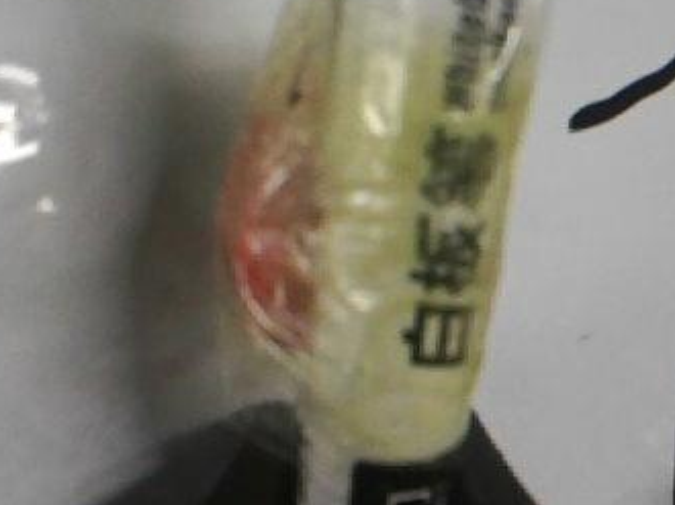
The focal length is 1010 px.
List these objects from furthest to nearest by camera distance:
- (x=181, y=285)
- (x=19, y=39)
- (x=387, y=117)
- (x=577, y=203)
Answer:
(x=577, y=203) > (x=181, y=285) > (x=19, y=39) > (x=387, y=117)

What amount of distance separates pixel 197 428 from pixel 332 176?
0.062 meters

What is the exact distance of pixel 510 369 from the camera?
0.525 feet

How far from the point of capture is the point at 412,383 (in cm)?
8.7

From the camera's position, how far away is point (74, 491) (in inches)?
5.09

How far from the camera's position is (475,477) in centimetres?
9.4

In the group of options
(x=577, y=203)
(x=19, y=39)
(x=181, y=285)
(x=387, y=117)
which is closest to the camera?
(x=387, y=117)

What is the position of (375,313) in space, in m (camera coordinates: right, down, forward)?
(0.003, 0.005, 0.085)

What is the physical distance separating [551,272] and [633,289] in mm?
22

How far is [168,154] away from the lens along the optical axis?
121 mm

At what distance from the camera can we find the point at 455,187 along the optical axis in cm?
8.3

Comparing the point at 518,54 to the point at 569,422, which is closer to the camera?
the point at 518,54

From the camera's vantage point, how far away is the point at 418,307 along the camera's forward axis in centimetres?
8.5

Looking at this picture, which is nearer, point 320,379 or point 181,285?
point 320,379

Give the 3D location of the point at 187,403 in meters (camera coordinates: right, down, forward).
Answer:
(-0.020, 0.020, 0.134)

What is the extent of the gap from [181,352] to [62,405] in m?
0.016

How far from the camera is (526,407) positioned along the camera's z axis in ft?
0.542

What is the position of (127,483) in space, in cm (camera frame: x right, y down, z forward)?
(-2.7, 3.0, 13.3)

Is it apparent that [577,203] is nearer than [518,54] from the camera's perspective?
No

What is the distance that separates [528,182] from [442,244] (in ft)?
0.226

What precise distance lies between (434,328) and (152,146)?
49 mm

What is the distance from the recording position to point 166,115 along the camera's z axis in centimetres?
11.9

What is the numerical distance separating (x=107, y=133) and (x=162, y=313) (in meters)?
0.025
